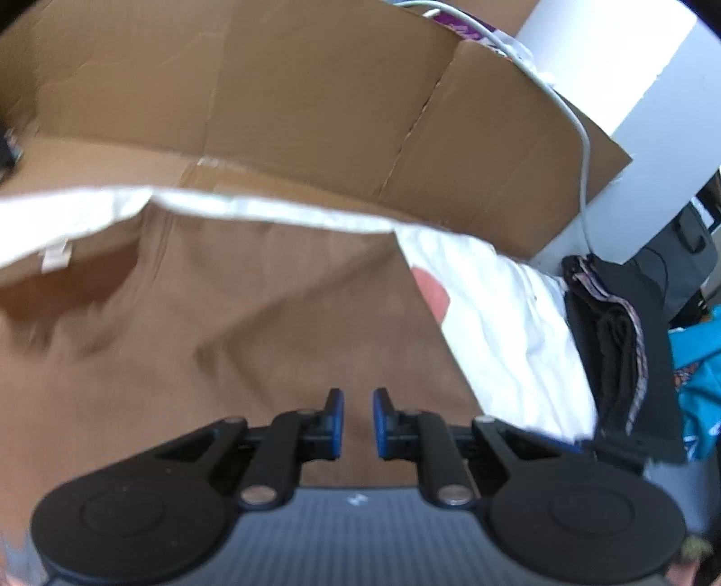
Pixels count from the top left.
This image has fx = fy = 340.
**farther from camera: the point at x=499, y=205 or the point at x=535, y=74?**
The point at x=499, y=205 is deeper.

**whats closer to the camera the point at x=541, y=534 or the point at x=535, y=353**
The point at x=541, y=534 sits closer.

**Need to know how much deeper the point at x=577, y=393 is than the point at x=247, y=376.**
3.9 inches farther.

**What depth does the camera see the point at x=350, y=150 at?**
Estimated at 12.4 inches.

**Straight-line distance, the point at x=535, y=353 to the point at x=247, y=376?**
About 10.6 inches apart.

